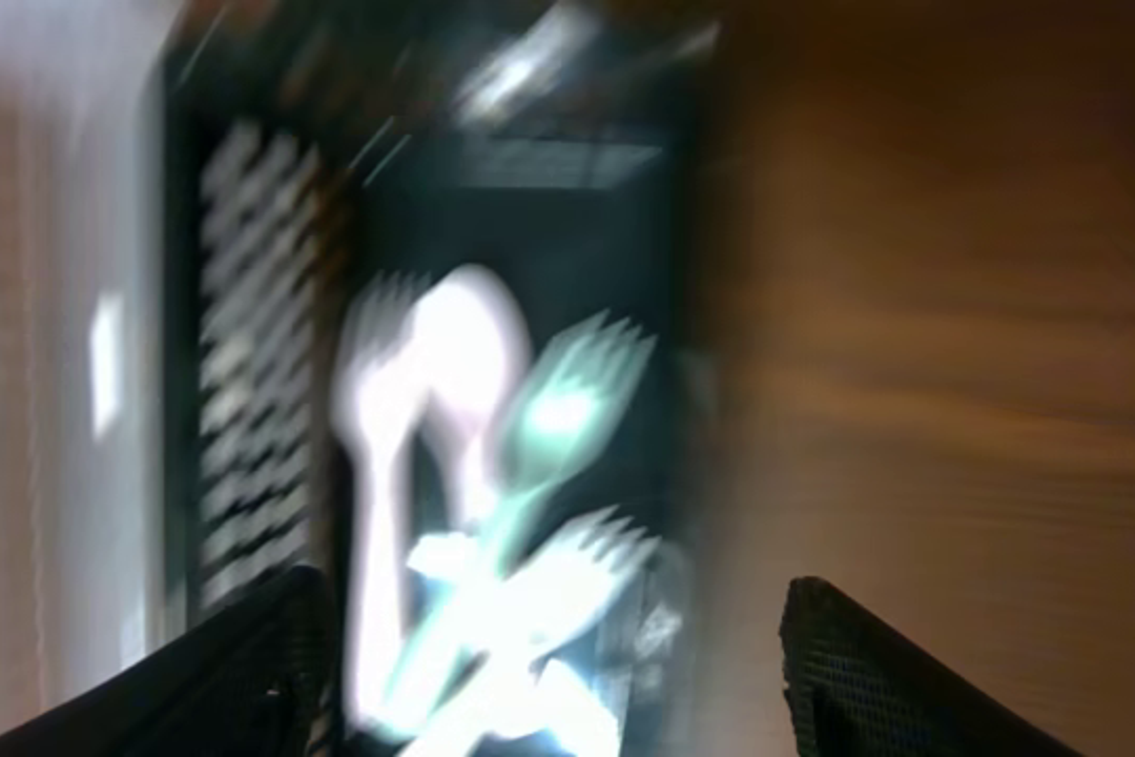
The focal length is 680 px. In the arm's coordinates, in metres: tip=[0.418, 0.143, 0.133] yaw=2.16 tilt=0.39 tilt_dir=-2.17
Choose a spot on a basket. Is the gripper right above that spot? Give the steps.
Basket: at (236, 379)
Where the gripper would land: (618, 449)
Offset right in the image: about -0.102 m
Offset up in the image: about 0.027 m
Image right, in the arm's axes = (cos(yaw), sin(yaw)) = (cos(2.16), sin(2.16)) = (-0.556, 0.831)
Image up, in the arm's axes = (-sin(yaw), cos(yaw)) = (-0.831, -0.556)
Move = offset right * image right + offset up * image up = -0.102 * (-0.556, 0.831) + 0.027 * (-0.831, -0.556) = (0.034, -0.100) m
New position = tip + move = (0.418, 0.143) + (0.034, -0.100) = (0.452, 0.043) m
Length of the move = sqrt(0.034^2 + (-0.100)^2) = 0.106 m
Lined up (within 0.02 m)? 0.106 >= 0.02, so no
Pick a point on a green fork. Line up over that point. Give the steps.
Green fork: at (562, 423)
Where the gripper would land: (618, 449)
Offset right in the image: about -0.019 m
Offset up in the image: about 0.009 m
Image right, in the arm's axes = (cos(yaw), sin(yaw)) = (cos(2.16), sin(2.16)) = (-0.556, 0.831)
Image up, in the arm's axes = (-sin(yaw), cos(yaw)) = (-0.831, -0.556)
Move = offset right * image right + offset up * image up = -0.019 * (-0.556, 0.831) + 0.009 * (-0.831, -0.556) = (0.003, -0.021) m
New position = tip + move = (0.418, 0.143) + (0.003, -0.021) = (0.421, 0.122) m
Length of the move = sqrt(0.003^2 + (-0.021)^2) = 0.021 m
Already lined up (within 0.02 m)? 0.021 >= 0.02, so no
